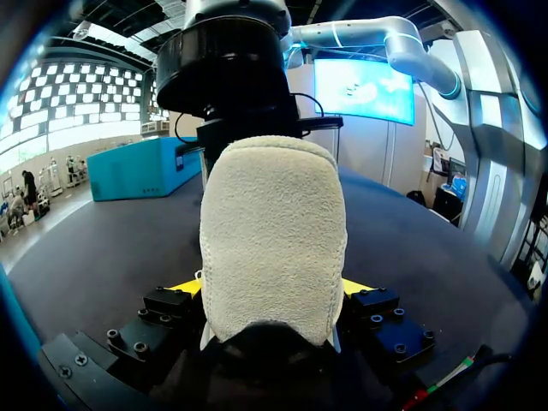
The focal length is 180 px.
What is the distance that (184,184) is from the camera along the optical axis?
487 mm

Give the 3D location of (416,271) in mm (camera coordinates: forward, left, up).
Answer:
(153, -169, -73)

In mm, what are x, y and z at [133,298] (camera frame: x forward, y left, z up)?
(117, 130, -83)

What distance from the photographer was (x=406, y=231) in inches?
9.50

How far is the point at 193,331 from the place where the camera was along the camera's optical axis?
6.3cm

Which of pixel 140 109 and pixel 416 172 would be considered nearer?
pixel 416 172

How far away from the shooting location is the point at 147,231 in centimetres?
23.0

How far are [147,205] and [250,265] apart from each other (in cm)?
38.1

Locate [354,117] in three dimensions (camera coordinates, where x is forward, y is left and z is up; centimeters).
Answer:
(189.3, -102.6, 115.5)

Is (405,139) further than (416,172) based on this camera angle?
No

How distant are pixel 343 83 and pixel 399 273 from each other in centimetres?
192.1

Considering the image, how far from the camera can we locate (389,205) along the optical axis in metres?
0.355

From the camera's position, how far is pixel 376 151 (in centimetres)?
205.3

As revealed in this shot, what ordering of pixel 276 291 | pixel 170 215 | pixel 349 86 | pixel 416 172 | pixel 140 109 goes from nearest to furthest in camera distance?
pixel 276 291 < pixel 170 215 < pixel 349 86 < pixel 416 172 < pixel 140 109

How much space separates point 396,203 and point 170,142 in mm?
577

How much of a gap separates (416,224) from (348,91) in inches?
68.65

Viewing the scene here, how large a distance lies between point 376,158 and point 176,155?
2.419 metres

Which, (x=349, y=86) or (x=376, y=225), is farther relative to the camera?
(x=349, y=86)

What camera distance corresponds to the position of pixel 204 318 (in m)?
0.073

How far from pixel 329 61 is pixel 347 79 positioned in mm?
279

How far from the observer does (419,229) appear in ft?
0.810

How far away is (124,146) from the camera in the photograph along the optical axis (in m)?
0.307

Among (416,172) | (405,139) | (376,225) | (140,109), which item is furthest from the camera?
(140,109)
